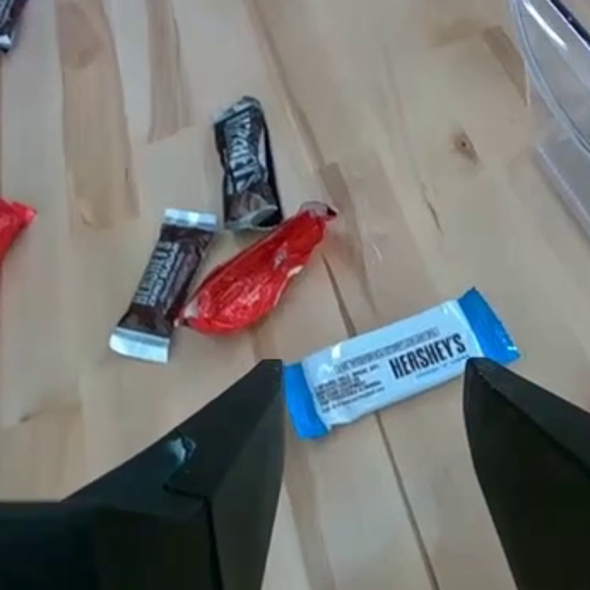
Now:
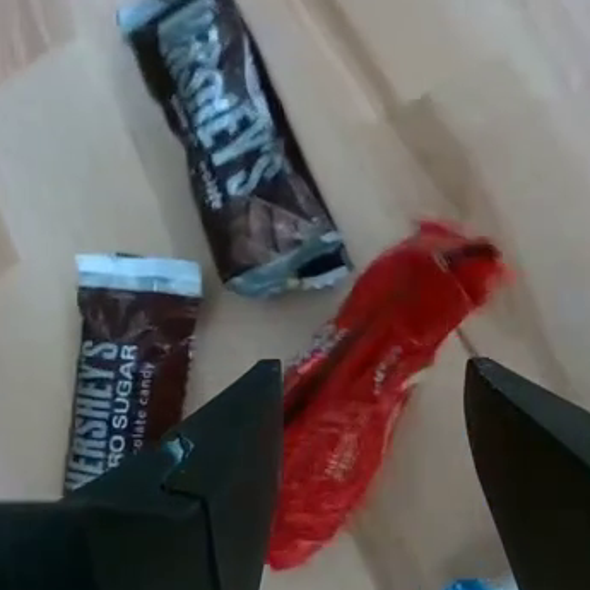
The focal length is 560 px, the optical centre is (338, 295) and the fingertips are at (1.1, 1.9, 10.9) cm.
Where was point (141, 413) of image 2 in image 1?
[173, 272]
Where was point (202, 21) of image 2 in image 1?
[244, 121]
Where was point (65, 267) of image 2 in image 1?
[159, 218]
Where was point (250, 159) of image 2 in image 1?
[248, 175]
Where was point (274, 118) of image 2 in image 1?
[266, 163]
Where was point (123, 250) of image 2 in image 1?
[186, 209]
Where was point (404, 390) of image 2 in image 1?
[289, 276]
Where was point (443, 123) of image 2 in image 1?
[341, 174]
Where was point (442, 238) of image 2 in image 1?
[316, 206]
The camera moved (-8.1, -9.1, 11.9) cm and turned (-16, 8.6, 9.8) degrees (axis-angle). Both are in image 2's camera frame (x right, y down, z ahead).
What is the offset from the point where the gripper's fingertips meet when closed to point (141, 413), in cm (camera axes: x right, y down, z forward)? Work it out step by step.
Match in image 1: (173, 272)
Lens distortion: small
Corrected for the turn = (173, 272) rotated by (16, -8.6, -9.8) degrees = (50, 144)
Disparity in y = 144 - 413 = -269 px
Pixels from centre = 144 - 295 = -151 px
Depth = (focal length * move down - pixels from centre * move ahead) / disparity = (560 * (-9.1) - (-151) * 11.9) / (-269) = (-5096 - (-1796.9)) / (-269) = -3299.1 / (-269) = 12.3 cm
Right of the camera = (x - centre x) * depth / focal length = (141 - 338) * 12.3 / 560 = -4.3 cm
Down from the camera = (y - centre y) * depth / focal length = (413 - 295) * 12.3 / 560 = 2.6 cm
Offset = (right, down, depth) - fingertips = (-4.3, 2.6, 12.3) - (1.1, 1.9, 10.9) = (-5.4, 0.7, 1.4) cm
Between the fingers? no
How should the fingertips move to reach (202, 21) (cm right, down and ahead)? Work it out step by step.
Match in image 1: (244, 121)
Lens distortion: small
Corrected for the turn = (244, 121) rotated by (16, -8.6, -9.8) degrees = (85, -53)
Disparity in x = 85 - 202 = -117 px
Pixels from centre = 85 - 338 = -253 px
Depth = (focal length * move right - pixels from centre * move ahead) / disparity = (560 * (-8.1) - (-253) * 11.9) / (-117) = (-4536 - (-3010.7)) / (-117) = -1525.3 / (-117) = 13.0 cm
Right of the camera = (x - centre x) * depth / focal length = (202 - 338) * 13.0 / 560 = -3.2 cm
Down from the camera = (y - centre y) * depth / focal length = (21 - 295) * 13.0 / 560 = -6.4 cm
Offset = (right, down, depth) - fingertips = (-3.2, -6.4, 13.0) - (1.1, 1.9, 10.9) = (-4.3, -8.3, 2.1) cm
Between the fingers? no
